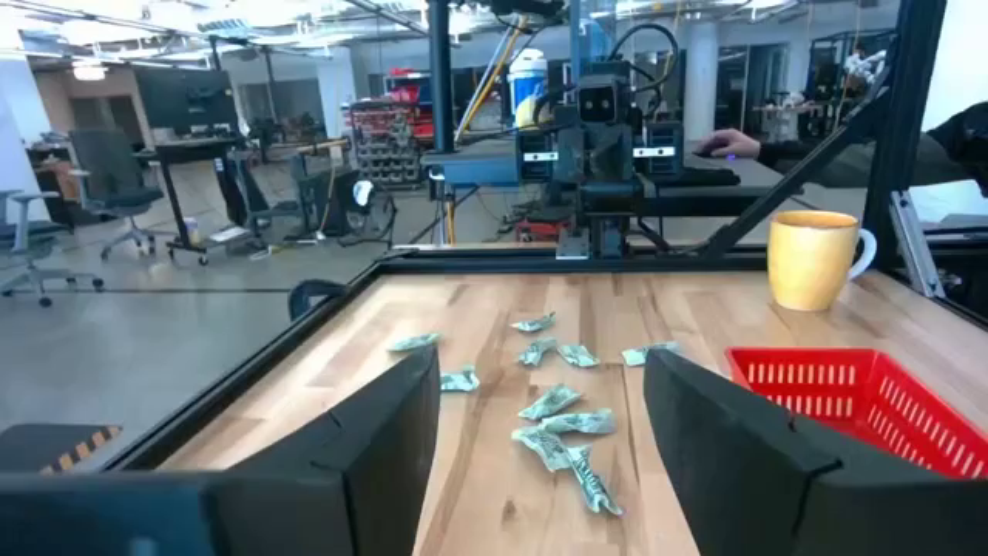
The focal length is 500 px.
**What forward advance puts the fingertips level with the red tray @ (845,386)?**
approximately 22 cm

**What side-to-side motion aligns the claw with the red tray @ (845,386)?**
right: 25 cm

